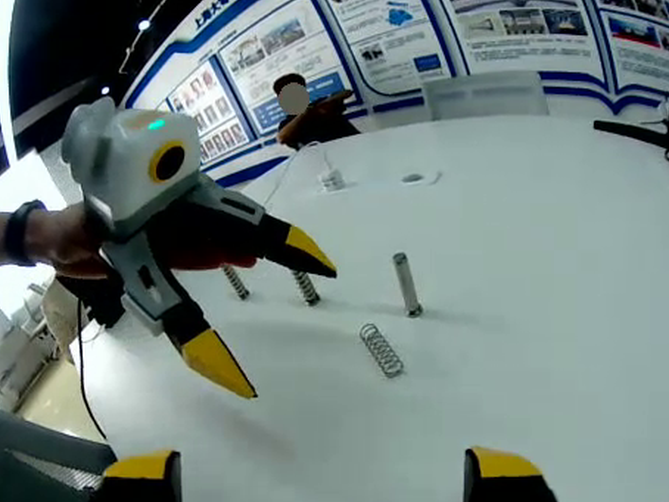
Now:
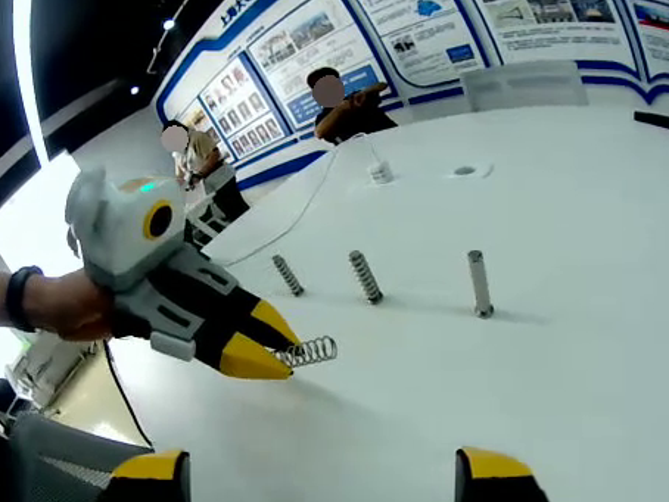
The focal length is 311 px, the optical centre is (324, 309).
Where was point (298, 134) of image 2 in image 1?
[262, 140]
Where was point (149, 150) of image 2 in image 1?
hidden
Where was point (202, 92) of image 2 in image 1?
[171, 94]
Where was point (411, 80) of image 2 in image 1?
[377, 88]
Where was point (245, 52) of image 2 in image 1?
[216, 55]
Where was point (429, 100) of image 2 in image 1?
[393, 109]
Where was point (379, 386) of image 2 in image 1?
[310, 382]
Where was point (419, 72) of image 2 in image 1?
[385, 81]
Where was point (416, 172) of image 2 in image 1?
[366, 180]
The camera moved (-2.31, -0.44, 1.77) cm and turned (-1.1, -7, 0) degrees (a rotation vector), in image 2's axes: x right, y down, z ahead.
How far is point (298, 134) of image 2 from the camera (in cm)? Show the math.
Same point in image 1: (262, 140)
Lens distortion: too large to triangulate
Depth by eye ~ 270.9 cm
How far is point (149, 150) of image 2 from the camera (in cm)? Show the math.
Same point in image 1: hidden, so can't triangulate
Depth by eye ~ 384.1 cm
